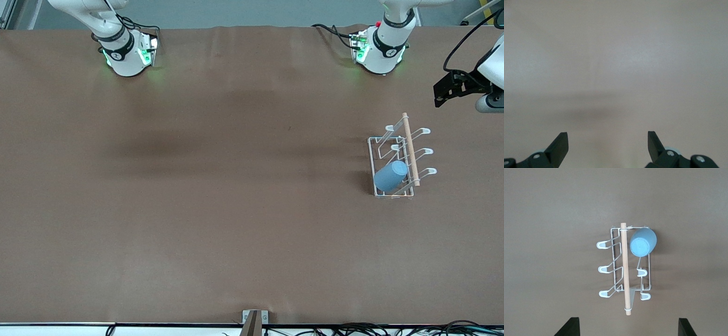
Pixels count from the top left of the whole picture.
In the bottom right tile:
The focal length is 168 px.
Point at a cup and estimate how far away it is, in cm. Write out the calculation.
Location: (643, 242)
Edge pixels: (634, 233), (651, 251)
Size in the image = sqrt((651 - 634)^2 + (251 - 233)^2) = 25 px
Actual size: about 6.7 cm
Depth = focal length * actual size / size in the image = 168 * 6.7 / 25 = 45.0 cm
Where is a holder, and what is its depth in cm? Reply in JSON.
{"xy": [614, 267], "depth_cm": 61.7}
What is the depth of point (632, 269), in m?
0.620
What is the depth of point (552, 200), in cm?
57.8
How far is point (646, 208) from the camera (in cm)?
56.9
